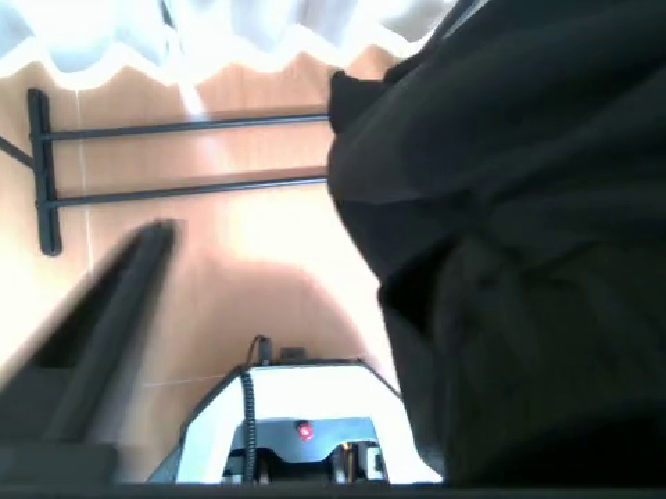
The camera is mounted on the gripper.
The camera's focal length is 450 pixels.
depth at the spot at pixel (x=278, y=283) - 115.7 centimeters.
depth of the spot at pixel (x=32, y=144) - 103.1 centimeters.
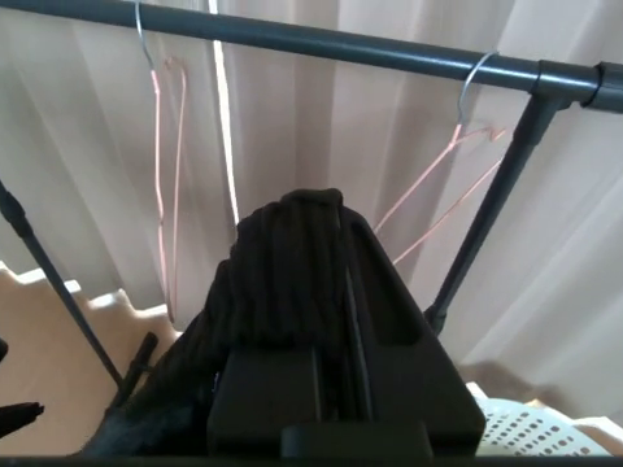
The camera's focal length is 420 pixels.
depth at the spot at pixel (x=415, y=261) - 90.2 centimeters.
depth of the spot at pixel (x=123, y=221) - 111.8 centimeters.
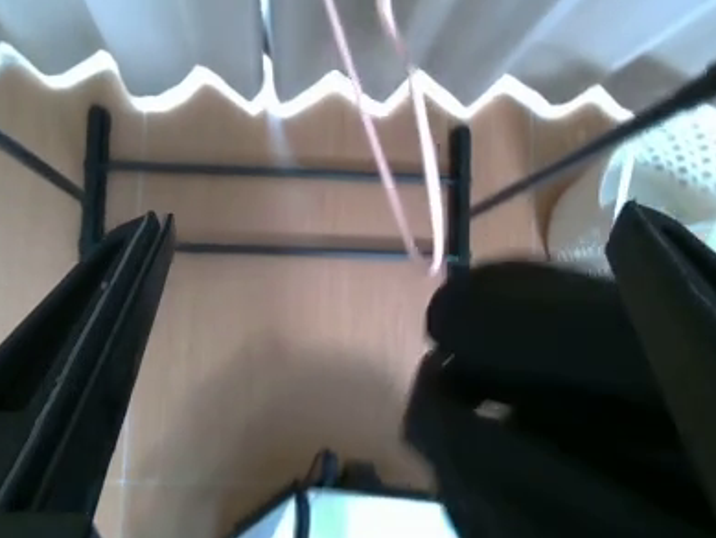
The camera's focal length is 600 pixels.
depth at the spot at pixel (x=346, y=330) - 126.2 centimeters.
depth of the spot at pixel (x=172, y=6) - 98.9 centimeters.
